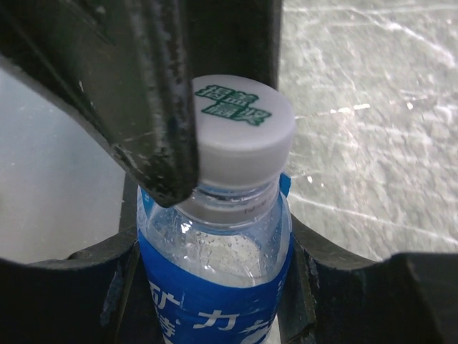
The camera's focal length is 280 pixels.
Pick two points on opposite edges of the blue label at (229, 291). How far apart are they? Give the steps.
Actual span: about 4.1 cm
Edge pixels: (150, 287), (280, 294)
Apparent span = sqrt((280 - 150)^2 + (294 - 287)^2) = 130 px
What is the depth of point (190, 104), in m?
0.050
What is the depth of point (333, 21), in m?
0.395
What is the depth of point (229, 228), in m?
0.077
